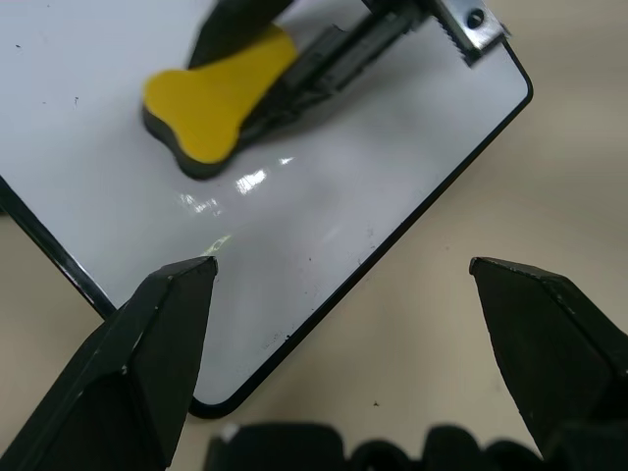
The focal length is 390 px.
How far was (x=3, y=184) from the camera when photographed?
11.3 cm

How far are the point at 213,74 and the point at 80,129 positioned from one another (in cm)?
4.8

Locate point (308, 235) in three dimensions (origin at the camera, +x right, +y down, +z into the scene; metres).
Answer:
(-0.002, -0.001, 0.157)

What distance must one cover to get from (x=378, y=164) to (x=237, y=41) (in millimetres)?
77

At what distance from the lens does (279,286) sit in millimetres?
147

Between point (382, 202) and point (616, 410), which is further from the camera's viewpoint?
point (382, 202)

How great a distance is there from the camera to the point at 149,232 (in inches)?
5.17

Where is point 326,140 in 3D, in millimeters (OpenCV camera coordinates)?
(5, -42, 167)

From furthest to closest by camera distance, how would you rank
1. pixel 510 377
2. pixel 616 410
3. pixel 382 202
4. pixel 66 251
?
1. pixel 382 202
2. pixel 66 251
3. pixel 510 377
4. pixel 616 410

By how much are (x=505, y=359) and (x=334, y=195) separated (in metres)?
0.10

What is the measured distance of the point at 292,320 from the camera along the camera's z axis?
0.479ft

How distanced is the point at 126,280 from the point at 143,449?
6.9 cm

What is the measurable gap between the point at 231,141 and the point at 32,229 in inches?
2.64

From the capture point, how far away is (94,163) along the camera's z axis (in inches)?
5.01

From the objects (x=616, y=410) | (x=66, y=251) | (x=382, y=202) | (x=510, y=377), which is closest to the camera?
(x=616, y=410)

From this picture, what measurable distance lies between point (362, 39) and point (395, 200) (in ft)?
0.23

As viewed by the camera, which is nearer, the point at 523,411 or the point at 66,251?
the point at 523,411

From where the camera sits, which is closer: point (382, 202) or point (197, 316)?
point (197, 316)

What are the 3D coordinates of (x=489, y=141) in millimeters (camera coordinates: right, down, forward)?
(93, -51, 203)

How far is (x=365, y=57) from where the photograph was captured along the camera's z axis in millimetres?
140

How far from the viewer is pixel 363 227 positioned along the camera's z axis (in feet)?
0.55

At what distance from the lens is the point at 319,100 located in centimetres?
14.4

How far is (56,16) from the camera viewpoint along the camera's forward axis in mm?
130
